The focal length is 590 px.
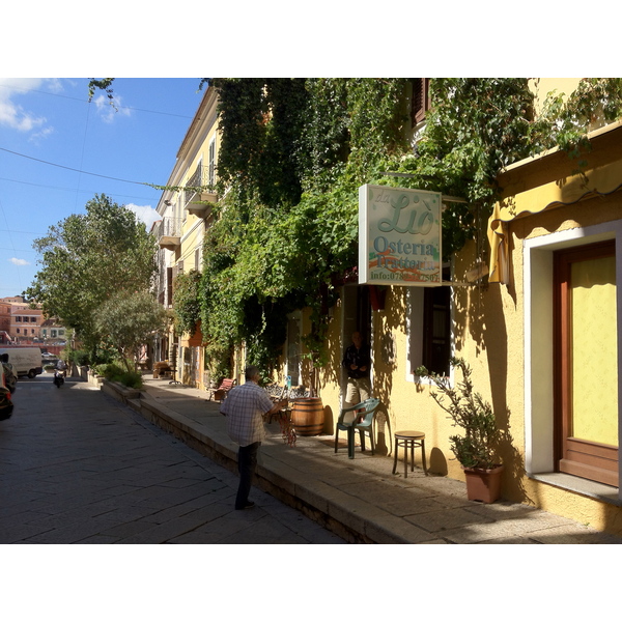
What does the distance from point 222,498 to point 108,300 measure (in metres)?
20.6

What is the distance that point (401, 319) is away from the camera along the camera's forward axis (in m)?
8.32

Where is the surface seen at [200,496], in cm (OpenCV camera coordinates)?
(-134, 225, 719)

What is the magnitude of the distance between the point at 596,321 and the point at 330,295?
5.50 m

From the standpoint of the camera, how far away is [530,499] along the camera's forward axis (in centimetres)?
579

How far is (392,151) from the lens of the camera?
8.63 m

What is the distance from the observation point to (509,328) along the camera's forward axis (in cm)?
614

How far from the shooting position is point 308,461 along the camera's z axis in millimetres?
8047

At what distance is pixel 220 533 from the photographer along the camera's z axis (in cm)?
568

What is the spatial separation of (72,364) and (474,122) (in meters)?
46.9

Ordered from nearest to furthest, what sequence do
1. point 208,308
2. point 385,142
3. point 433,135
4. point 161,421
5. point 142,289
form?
point 433,135 < point 385,142 < point 161,421 < point 208,308 < point 142,289

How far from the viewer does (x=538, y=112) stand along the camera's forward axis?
20.1 ft

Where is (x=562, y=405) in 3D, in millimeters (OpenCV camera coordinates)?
(2483, 937, 5848)

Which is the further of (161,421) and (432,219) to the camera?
(161,421)

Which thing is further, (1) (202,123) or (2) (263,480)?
(1) (202,123)

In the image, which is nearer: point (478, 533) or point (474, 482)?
point (478, 533)

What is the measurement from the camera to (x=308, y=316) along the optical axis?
38.5 feet

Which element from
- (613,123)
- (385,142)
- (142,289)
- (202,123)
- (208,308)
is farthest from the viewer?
(142,289)

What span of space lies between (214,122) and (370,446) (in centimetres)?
1554

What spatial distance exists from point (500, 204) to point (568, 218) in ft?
3.03

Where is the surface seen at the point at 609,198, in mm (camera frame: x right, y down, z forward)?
(2515, -949, 4996)

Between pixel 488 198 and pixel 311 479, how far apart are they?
12.3 ft

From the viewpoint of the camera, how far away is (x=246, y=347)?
14.4m
